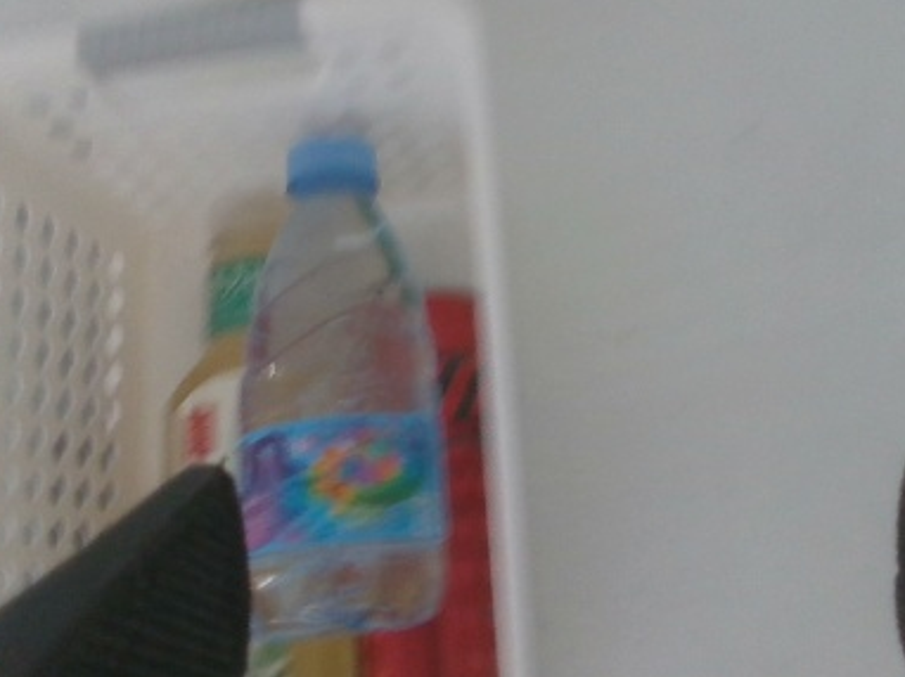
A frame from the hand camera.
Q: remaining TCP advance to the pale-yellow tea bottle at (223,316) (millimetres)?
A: Looks like 283 millimetres.
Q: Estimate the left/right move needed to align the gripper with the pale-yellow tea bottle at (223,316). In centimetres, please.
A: 12.5 centimetres left to line up with the pale-yellow tea bottle at (223,316).
